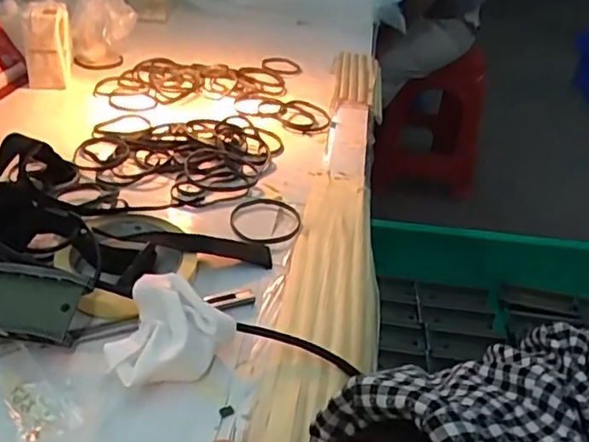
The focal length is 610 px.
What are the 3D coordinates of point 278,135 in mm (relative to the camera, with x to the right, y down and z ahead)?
(-17, -92, 661)

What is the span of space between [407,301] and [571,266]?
232 millimetres

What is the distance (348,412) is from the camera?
0.914ft

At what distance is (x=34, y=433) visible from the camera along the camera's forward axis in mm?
315

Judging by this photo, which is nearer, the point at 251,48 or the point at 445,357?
the point at 445,357

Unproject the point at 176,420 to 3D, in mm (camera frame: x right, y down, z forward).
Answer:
(-66, 112, 341)

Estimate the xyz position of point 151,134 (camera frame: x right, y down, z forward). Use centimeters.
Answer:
(-14.7, -8.8, 61.8)

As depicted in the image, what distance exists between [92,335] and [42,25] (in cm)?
42.9

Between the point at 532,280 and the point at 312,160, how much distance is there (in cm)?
39.2

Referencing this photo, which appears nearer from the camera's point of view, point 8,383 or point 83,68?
point 8,383

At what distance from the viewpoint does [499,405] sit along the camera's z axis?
30.8cm

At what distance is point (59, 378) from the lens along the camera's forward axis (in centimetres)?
35.1

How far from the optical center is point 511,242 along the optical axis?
82.8 cm

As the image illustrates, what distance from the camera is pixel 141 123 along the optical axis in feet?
2.172

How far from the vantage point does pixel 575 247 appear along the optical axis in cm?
83.8

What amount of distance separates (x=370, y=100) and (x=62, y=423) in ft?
1.961

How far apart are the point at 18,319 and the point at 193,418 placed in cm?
12.5

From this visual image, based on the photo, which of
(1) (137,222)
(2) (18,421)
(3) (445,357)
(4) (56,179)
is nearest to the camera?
(2) (18,421)

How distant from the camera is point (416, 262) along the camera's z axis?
0.830 metres

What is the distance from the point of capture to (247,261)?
461 mm

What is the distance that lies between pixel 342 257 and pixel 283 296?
0.232 ft

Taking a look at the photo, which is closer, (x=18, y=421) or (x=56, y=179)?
(x=18, y=421)

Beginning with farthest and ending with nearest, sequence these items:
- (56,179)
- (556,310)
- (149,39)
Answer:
(149,39), (556,310), (56,179)
